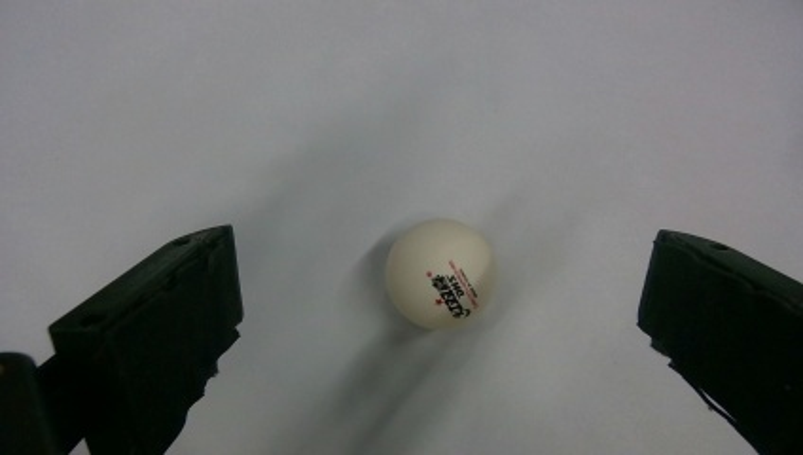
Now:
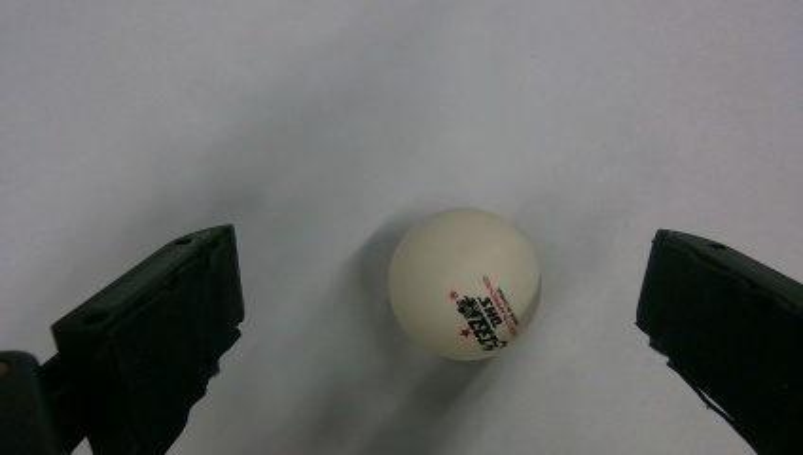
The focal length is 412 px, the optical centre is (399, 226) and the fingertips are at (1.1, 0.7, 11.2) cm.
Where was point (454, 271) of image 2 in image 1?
[428, 258]
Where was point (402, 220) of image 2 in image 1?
[396, 232]
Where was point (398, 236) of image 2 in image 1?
[392, 241]
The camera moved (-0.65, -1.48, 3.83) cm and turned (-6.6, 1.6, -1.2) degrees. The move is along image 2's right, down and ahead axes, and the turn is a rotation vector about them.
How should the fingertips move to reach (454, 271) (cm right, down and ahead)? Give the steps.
Match in image 1: (428, 258)
Lens distortion: small
Corrected for the turn = (428, 258) rotated by (6.6, -1.6, 1.2) degrees = (416, 211)
Shift in y = 211 - 271 = -60 px
Pixels from centre = 211 - 226 = -15 px
Depth = (focal length · move down - pixels from centre · move ahead) / shift = (412 · (-1.48) - (-15) · 3.83) / (-60) = (-609.76 - (-57.45)) / (-60) = -552.31 / (-60) = 9.2 cm
Right of the camera = (x - centre x) · depth / focal length = (454 - 399) · 9.2 / 412 = 1.2 cm
Down from the camera = (y - centre y) · depth / focal length = (271 - 226) · 9.2 / 412 = 1.0 cm
Offset = (right, down, depth) - fingertips = (1.2, 1.0, 9.2) - (1.1, 0.7, 11.2) = (0.1, 0.3, -2.0) cm
If I closed now, would that point be between the fingertips? yes
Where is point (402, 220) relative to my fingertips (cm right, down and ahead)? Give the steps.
Match in image 1: (396, 232)
Lens distortion: small
Corrected for the turn = (396, 232) rotated by (6.6, -1.6, 1.2) degrees = (385, 184)
Shift in y = 184 - 220 = -36 px
Pixels from centre = 184 - 226 = -42 px
Depth = (focal length · move down - pixels from centre · move ahead) / shift = (412 · (-1.48) - (-42) · 3.83) / (-36) = (-609.76 - (-160.86)) / (-36) = -448.9 / (-36) = 12.5 cm
Right of the camera = (x - centre x) · depth / focal length = (402 - 399) · 12.5 / 412 = 0.1 cm
Down from the camera = (y - centre y) · depth / focal length = (220 - 226) · 12.5 / 412 = -0.2 cm
Offset = (right, down, depth) - fingertips = (0.1, -0.2, 12.5) - (1.1, 0.7, 11.2) = (-1.0, -0.9, 1.3) cm
If I closed now, would that point be between the fingertips? maybe
